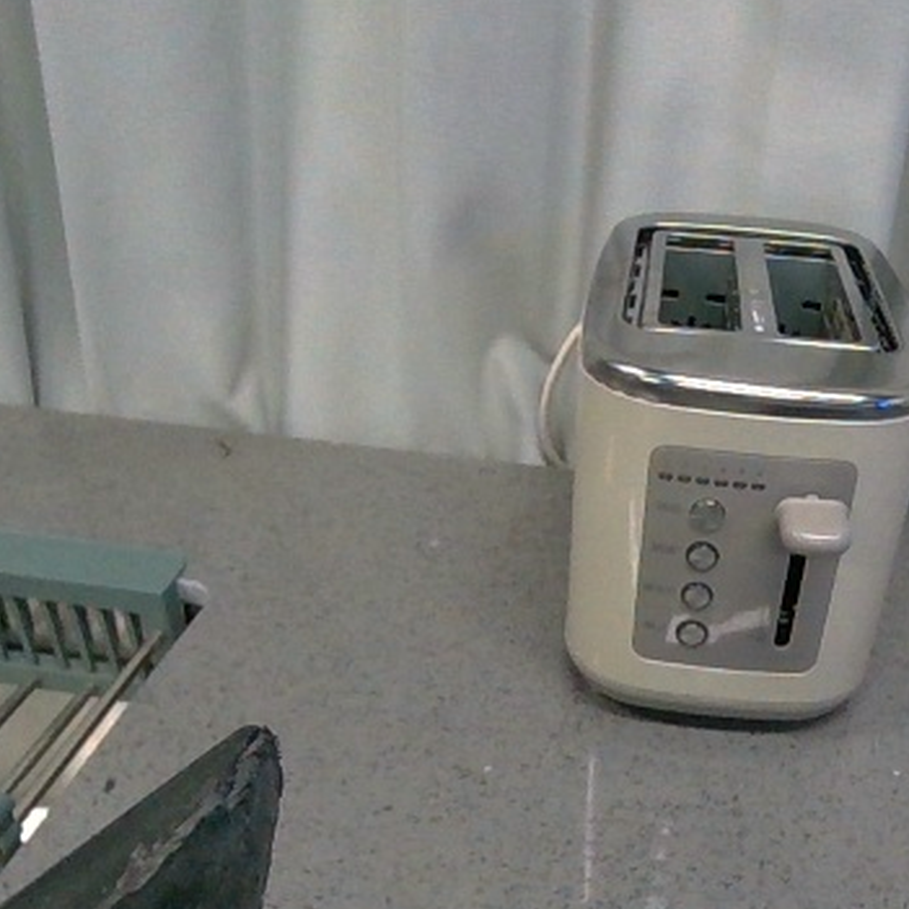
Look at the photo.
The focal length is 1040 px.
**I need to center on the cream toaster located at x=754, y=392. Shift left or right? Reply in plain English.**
To bring the tool in line with the cream toaster located at x=754, y=392, nudge it right.

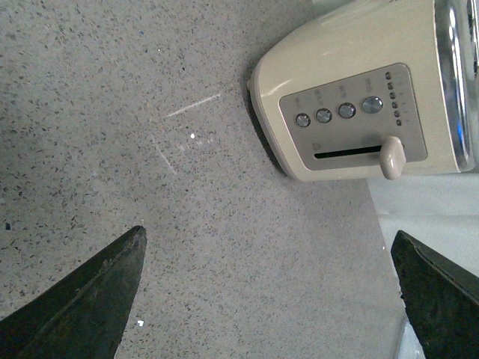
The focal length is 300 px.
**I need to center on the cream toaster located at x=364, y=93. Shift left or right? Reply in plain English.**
To bring the tool in line with the cream toaster located at x=364, y=93, nudge it right.

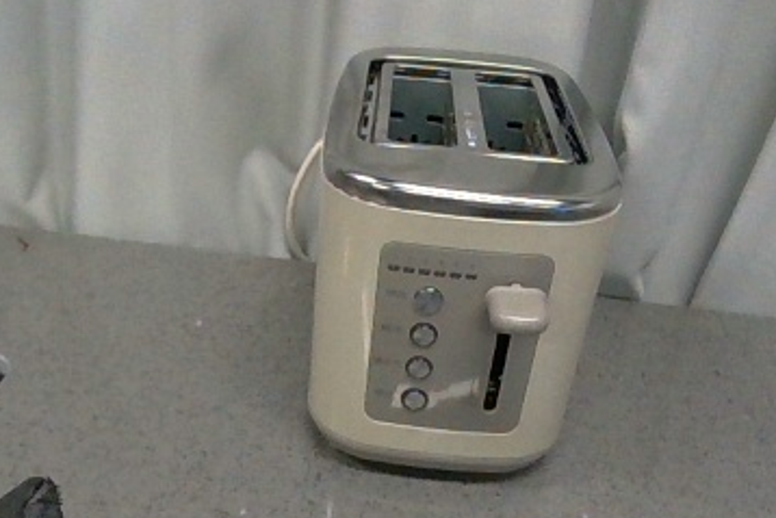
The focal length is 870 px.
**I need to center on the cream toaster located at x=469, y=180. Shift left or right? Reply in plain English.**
To bring the tool in line with the cream toaster located at x=469, y=180, nudge it right.

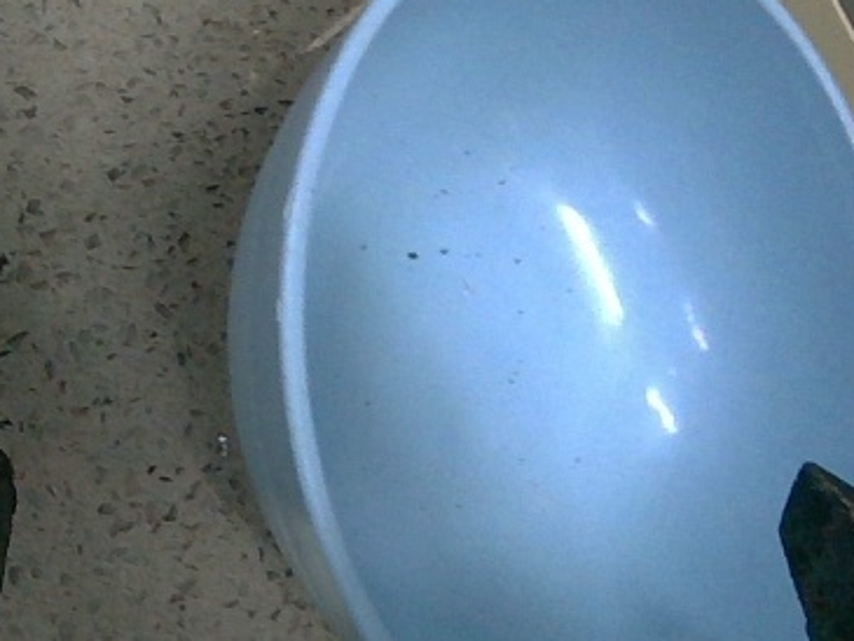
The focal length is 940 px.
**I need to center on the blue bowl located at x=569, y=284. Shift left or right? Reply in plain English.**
To bring the tool in line with the blue bowl located at x=569, y=284, nudge it right.

